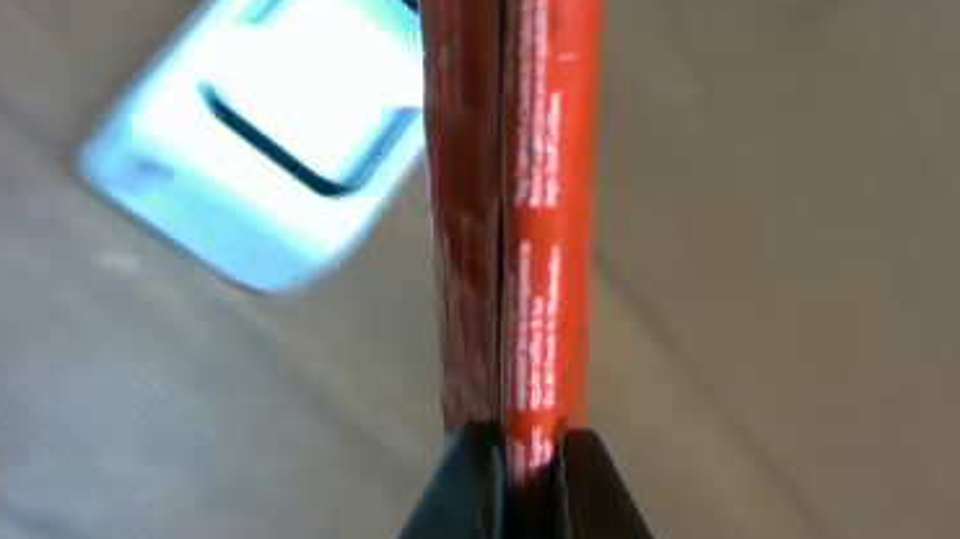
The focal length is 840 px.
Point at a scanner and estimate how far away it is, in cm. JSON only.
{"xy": [276, 104], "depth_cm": 29.5}
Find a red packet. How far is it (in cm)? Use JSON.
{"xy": [509, 37], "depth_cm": 7.8}
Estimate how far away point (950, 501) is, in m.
0.437
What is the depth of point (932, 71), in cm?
30.6
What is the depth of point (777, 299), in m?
0.414
